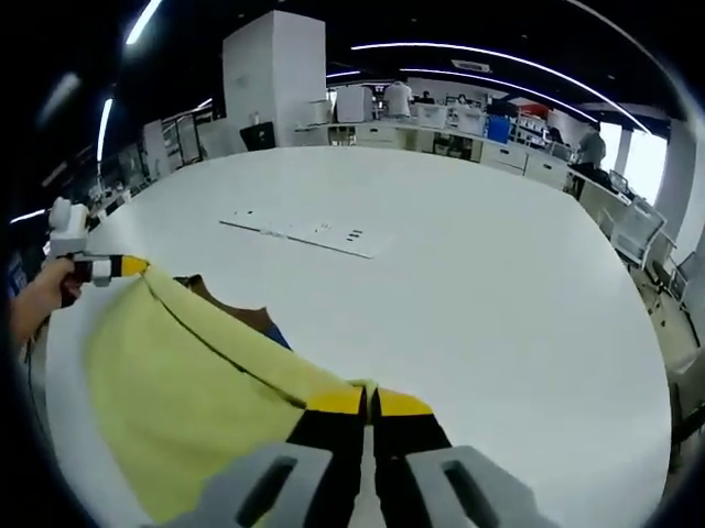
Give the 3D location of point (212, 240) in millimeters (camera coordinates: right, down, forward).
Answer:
(-236, -63, 296)

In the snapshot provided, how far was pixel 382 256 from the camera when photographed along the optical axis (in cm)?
24.7

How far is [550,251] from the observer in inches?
10.10

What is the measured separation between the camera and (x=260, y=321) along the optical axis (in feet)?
0.596

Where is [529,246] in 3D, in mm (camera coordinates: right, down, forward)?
(229, -48, 263)

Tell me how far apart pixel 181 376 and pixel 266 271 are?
0.470ft

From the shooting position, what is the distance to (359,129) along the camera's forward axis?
1846 mm

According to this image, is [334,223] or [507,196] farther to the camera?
[507,196]

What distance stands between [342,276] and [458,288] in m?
0.113

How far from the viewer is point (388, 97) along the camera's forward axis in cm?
321.5

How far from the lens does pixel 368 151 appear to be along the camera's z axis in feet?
2.278

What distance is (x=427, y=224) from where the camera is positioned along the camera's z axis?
0.299 metres

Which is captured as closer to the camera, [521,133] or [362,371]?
[362,371]

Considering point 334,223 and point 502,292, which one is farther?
point 334,223

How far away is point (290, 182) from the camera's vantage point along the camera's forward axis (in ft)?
1.541

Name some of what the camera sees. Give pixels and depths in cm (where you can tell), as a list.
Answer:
- garment (176, 385)
- template (303, 233): 28.9 cm

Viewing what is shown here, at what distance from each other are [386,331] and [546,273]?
219 mm

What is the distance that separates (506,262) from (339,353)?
214mm
